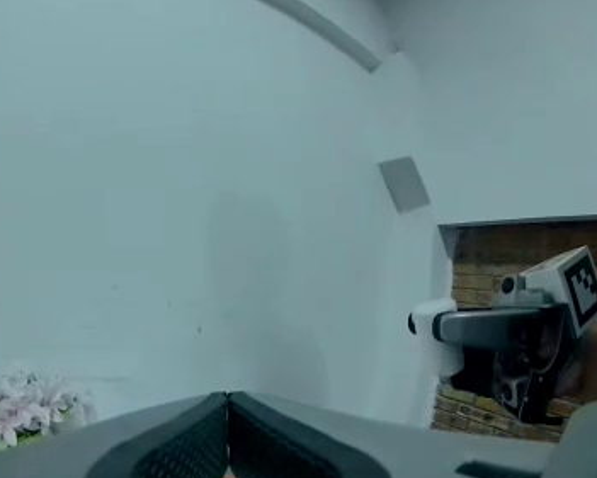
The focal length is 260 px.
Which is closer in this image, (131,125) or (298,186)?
(131,125)

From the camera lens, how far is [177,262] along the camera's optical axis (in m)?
0.518

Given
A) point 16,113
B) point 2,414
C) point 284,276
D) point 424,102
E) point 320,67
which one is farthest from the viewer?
point 424,102

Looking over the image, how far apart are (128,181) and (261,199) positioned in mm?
336

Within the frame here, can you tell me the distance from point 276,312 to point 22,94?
0.814 metres

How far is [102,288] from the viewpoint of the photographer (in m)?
0.406

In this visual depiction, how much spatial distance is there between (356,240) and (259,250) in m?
0.408

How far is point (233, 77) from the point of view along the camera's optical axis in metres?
0.657

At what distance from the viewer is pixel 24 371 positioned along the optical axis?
27.3 cm

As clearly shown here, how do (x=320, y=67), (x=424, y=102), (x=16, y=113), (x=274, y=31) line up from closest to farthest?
(x=16, y=113), (x=274, y=31), (x=320, y=67), (x=424, y=102)

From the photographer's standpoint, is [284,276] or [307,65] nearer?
[284,276]

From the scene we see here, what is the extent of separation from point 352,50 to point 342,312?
1.091 metres

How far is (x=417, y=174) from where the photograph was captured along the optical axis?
3.301 feet

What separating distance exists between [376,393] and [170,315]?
0.940 meters

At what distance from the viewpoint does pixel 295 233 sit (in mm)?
748

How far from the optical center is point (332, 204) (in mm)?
865

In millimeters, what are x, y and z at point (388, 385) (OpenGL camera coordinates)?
(401, -587, -990)

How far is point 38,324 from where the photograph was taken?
1.016 ft

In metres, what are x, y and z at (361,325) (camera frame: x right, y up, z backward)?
(0.240, -0.311, -0.935)

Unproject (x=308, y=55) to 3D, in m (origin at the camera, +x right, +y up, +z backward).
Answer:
(0.070, 0.676, -0.883)

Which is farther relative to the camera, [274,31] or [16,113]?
[274,31]

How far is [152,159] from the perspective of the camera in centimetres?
49.6

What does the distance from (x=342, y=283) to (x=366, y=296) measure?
15.2 centimetres
